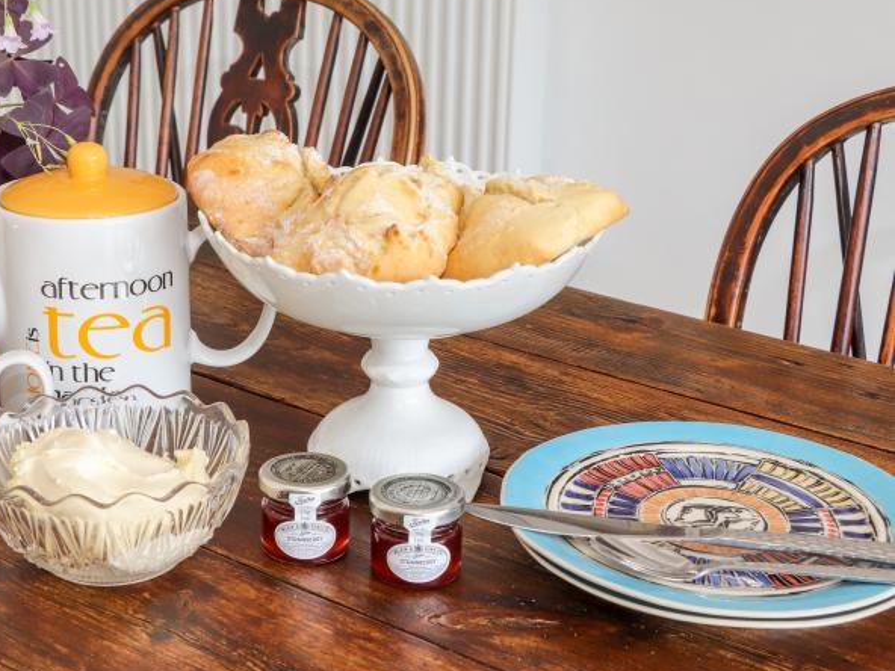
Input: Let me know the length of the yellow teapot lid seen at (88, 189).
Output: about 9.4 centimeters
Input: Let me know the depth of the glass bowl seen at (130, 516).
Output: about 104.6 centimeters
Input: Give me the range from the camera to the white teapot.
Output: about 118.6 centimeters
Input: Figure out the length of the scone seen at (374, 224).
Output: about 9.6 centimeters
